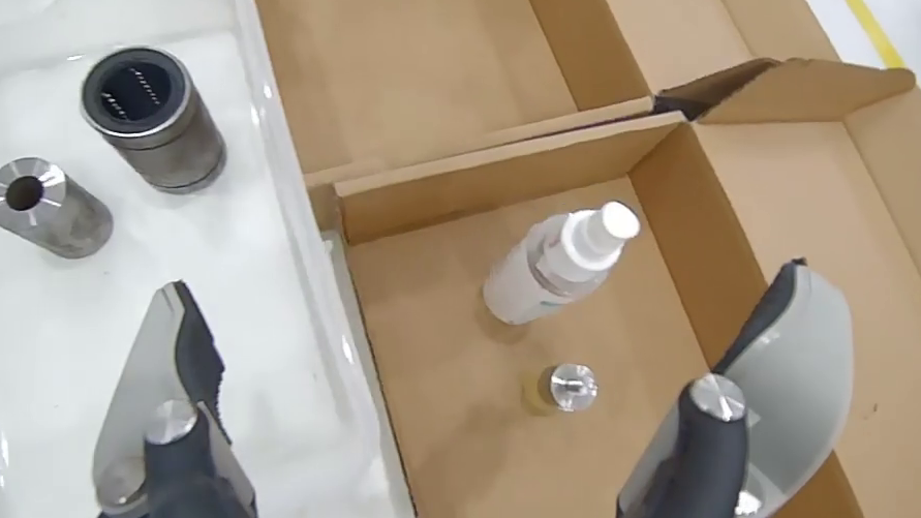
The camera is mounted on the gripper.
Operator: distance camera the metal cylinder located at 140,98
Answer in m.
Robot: Roughly 0.254 m from the viewpoint.
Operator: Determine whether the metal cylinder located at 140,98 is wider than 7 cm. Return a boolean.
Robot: False
